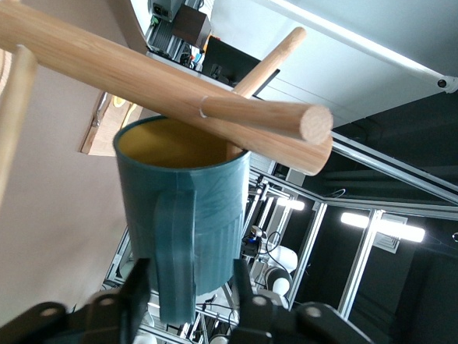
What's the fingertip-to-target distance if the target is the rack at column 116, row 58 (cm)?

11.7 cm.

